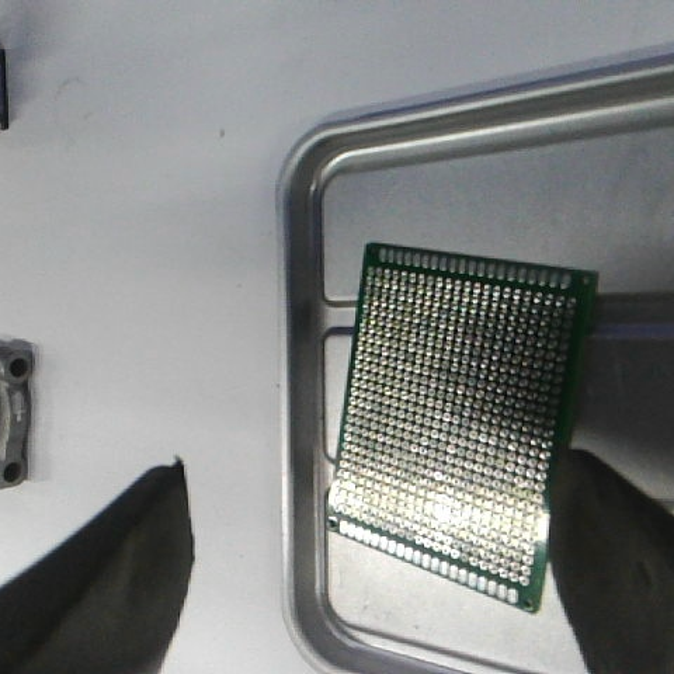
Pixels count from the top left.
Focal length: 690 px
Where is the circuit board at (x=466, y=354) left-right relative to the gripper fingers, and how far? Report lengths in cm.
right: 2.4 centimetres
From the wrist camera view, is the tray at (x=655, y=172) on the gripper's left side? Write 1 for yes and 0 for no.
0
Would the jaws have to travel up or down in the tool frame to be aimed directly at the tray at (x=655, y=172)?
up
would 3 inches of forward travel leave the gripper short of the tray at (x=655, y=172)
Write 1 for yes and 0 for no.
0
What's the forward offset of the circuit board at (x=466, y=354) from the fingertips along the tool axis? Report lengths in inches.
approx. 2.3 inches
